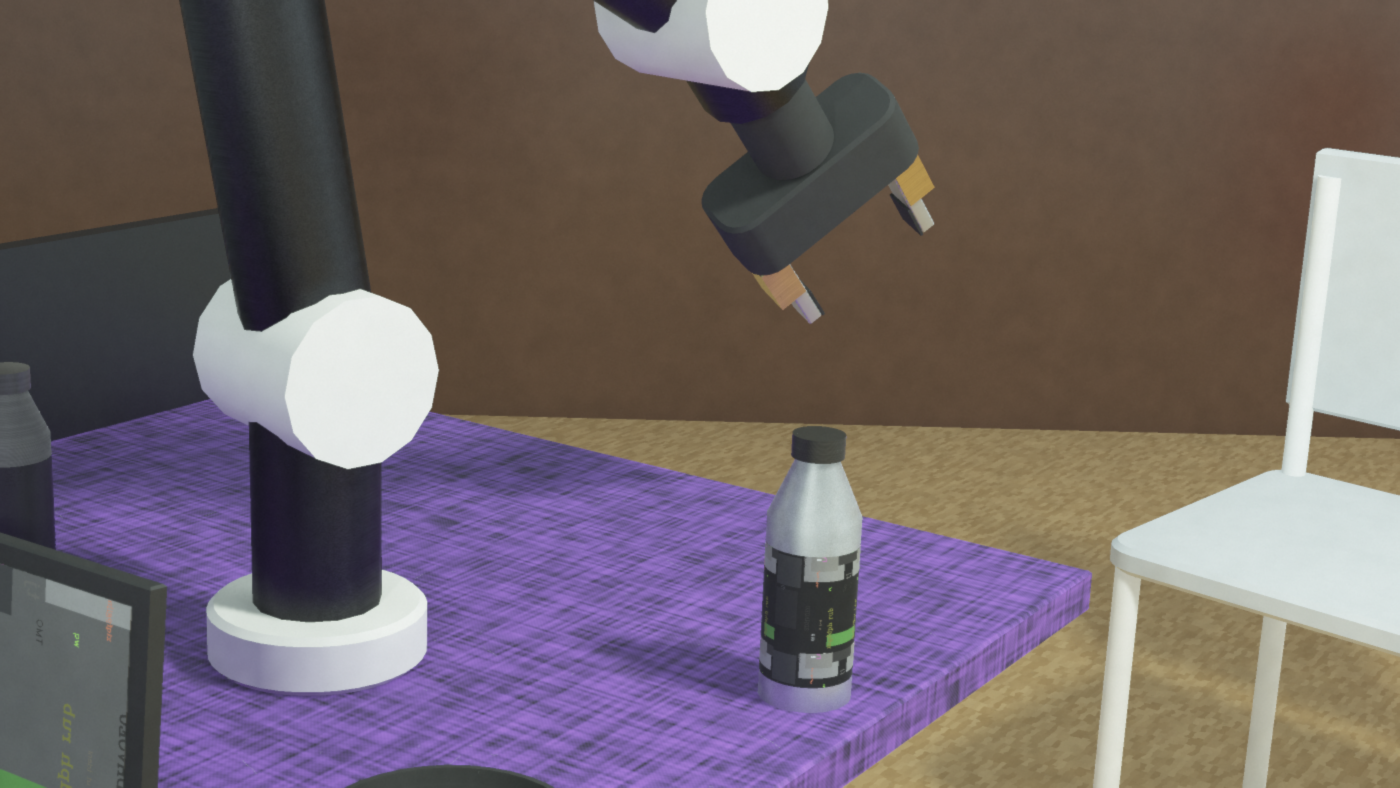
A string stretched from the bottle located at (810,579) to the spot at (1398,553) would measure 1.237 metres.
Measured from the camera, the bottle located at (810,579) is 1.089 metres away.
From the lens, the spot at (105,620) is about 0.721 metres away.
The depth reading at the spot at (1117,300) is 4.132 metres.
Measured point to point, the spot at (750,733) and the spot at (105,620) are 0.448 metres apart.
